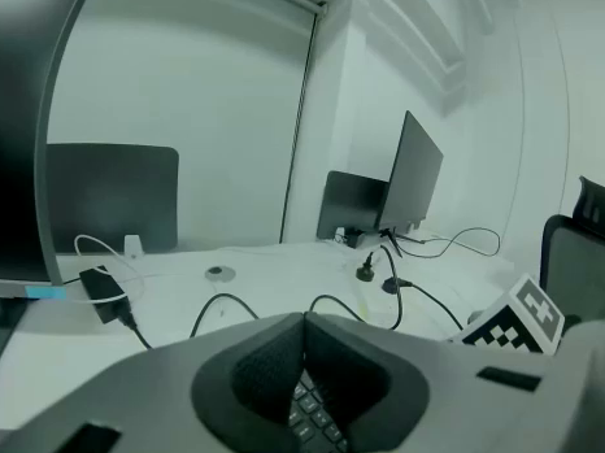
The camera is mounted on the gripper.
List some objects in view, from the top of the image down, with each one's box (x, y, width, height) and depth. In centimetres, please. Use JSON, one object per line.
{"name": "black computer monitor", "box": [377, 112, 66, 118], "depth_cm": 62.1}
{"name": "black computer monitor", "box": [317, 171, 70, 69], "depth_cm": 67.1}
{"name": "black power plug", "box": [356, 253, 19, 30], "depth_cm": 41.0}

